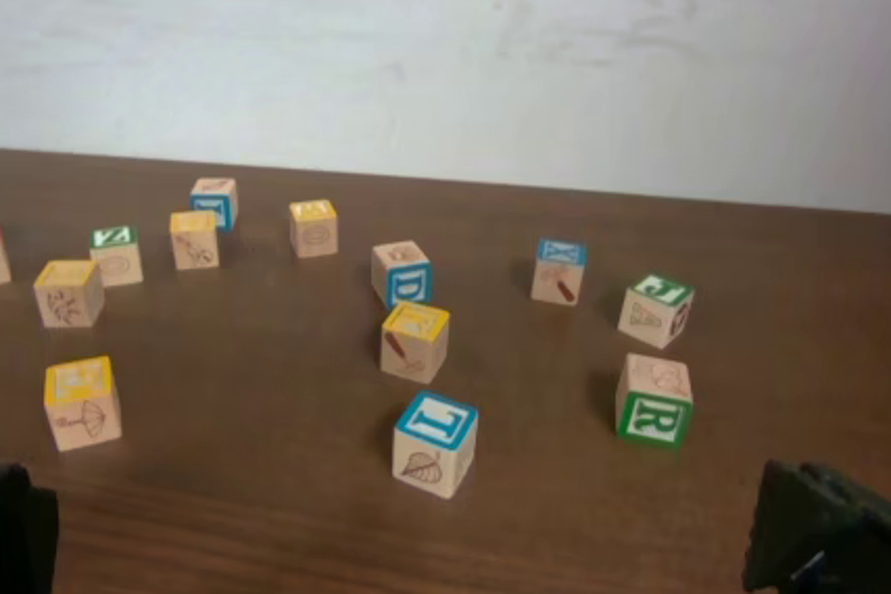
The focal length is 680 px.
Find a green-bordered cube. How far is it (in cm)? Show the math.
Location: (654, 397)
Edge pixels: (646, 440), (663, 358)
Apparent size = √((663 - 646)² + (440 - 358)²) = 84 px
Physical size ≈ 4.3 cm
Distance = focal length · physical size / apparent size = 680 · 4.3 / 84 = 34.8 cm
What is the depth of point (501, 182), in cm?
62.0
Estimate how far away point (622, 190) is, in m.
0.607
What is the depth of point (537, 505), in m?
0.306
